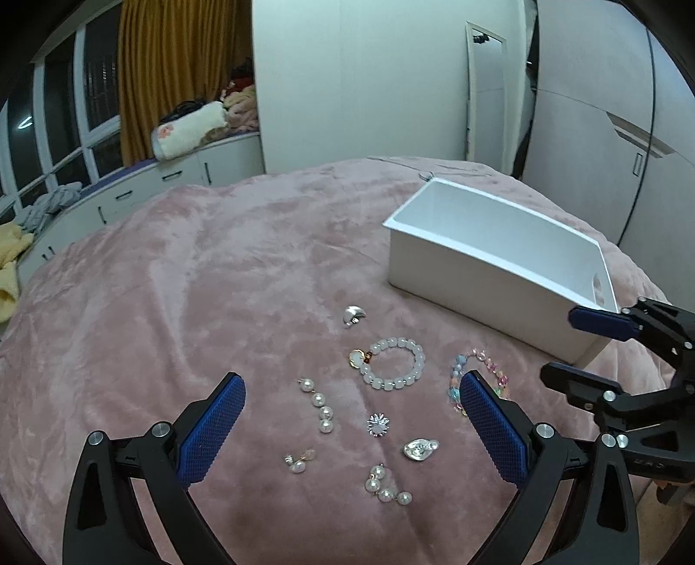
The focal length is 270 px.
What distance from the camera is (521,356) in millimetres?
260

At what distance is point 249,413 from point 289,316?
0.394ft

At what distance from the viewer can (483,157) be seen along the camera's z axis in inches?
57.15

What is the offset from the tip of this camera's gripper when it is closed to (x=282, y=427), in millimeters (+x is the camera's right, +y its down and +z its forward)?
(-56, 69, 66)

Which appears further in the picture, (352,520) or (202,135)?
(202,135)

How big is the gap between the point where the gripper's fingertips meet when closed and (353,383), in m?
0.12

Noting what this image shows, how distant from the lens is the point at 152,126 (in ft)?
3.79

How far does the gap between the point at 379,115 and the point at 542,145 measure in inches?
47.02

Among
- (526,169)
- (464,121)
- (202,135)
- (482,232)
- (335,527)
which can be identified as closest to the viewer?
(335,527)

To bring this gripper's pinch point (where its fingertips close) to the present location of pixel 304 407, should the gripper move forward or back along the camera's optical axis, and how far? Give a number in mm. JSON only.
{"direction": "forward", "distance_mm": 83}

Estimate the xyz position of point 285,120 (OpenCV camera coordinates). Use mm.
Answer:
(-286, -794, 962)

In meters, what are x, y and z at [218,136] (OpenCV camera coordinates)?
(-0.719, -0.891, 1.129)

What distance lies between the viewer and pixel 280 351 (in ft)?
0.83

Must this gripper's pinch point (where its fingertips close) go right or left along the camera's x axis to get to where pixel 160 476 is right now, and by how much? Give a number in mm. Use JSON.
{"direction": "left", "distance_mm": 49}

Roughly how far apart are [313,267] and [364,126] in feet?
3.71

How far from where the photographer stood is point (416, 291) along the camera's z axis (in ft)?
1.08

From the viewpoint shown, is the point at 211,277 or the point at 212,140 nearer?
the point at 211,277

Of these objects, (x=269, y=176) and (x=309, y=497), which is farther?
(x=269, y=176)

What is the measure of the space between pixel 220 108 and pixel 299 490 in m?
1.63

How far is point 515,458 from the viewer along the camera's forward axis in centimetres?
5.9

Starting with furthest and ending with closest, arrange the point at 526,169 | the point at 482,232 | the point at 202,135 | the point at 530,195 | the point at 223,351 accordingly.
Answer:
the point at 526,169 → the point at 202,135 → the point at 530,195 → the point at 482,232 → the point at 223,351

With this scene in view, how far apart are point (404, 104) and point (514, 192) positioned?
0.92 m

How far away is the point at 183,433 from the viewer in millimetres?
65

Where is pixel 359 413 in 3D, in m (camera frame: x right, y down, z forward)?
(0.008, 0.100, 0.219)

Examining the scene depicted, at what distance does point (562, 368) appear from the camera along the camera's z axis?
0.364ft

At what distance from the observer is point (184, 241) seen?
393mm

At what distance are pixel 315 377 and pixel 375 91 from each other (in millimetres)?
1355
